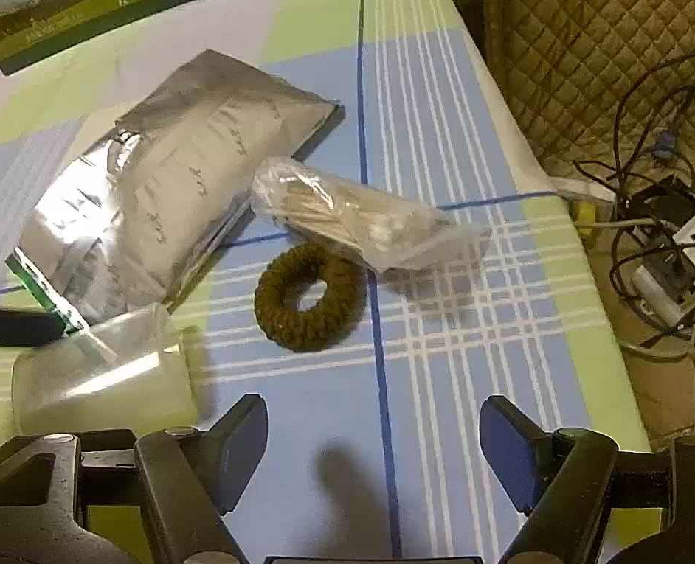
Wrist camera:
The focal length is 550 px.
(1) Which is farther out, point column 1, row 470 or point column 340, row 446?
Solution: Point column 340, row 446.
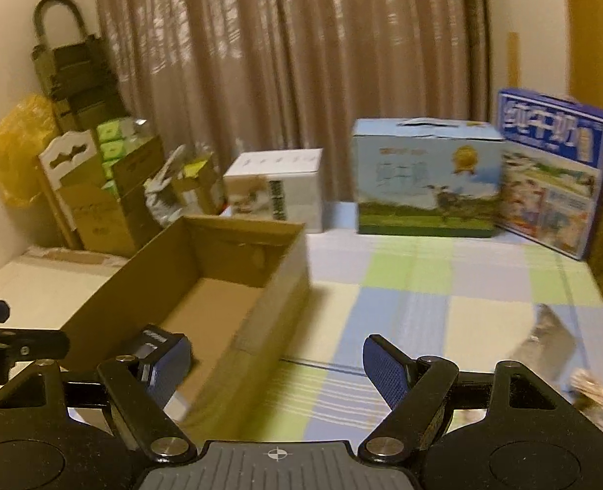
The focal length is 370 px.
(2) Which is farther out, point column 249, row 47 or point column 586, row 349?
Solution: Point column 249, row 47.
